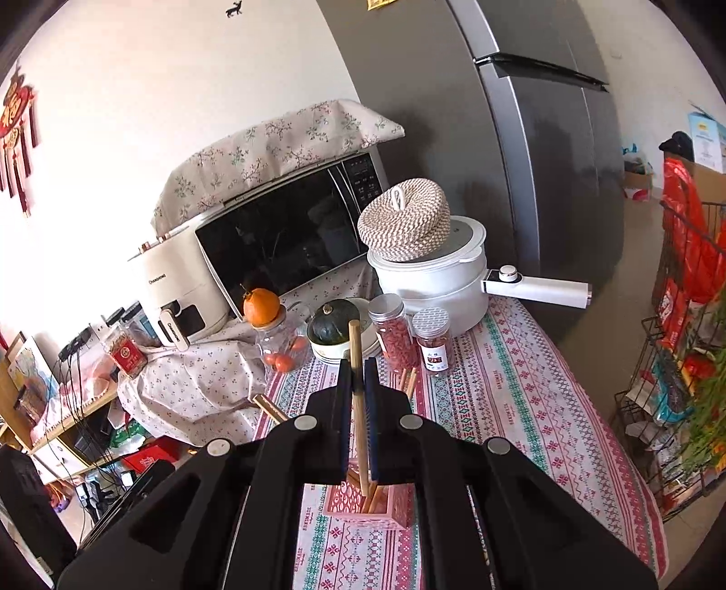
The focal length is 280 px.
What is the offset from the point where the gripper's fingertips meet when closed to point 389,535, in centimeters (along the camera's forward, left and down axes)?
(13.3, -3.9, 26.6)

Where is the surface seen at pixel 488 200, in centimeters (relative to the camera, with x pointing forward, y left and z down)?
(57.3, -30.4, -23.3)

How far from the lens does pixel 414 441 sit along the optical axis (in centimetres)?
7.1

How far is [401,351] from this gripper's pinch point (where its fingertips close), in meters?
0.357

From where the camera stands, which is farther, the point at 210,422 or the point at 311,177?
the point at 210,422

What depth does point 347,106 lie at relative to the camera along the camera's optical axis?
0.522 metres

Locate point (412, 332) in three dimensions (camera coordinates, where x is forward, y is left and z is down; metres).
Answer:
(0.448, -0.089, 0.053)

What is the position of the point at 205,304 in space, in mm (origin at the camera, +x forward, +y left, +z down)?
(660, 403, 11)

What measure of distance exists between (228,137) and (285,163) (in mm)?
142

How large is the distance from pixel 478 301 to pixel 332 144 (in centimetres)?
44.9

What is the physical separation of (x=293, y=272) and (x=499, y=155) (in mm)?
537

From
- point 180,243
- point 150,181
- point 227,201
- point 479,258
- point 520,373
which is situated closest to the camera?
point 520,373

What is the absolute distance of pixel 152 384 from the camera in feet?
1.993

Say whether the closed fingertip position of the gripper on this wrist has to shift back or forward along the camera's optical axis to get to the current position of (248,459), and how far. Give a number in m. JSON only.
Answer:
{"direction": "back", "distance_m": 0.064}

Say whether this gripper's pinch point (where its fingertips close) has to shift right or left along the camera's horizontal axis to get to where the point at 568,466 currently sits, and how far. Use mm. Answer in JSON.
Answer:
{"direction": "right", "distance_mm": 275}

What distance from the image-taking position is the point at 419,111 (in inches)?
23.49

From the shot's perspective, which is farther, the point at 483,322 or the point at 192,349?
the point at 192,349

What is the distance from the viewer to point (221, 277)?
584 mm

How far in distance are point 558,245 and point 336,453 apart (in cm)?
68.9

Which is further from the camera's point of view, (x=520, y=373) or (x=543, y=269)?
(x=543, y=269)

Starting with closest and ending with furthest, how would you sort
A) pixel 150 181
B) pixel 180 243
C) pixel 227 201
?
pixel 227 201
pixel 180 243
pixel 150 181

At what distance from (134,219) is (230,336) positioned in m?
0.571

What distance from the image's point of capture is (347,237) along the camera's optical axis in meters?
0.674

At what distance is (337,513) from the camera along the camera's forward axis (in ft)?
0.758

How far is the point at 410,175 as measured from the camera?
2.645ft

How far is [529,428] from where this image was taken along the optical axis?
1.040 ft

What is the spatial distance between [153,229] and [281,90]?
649 mm
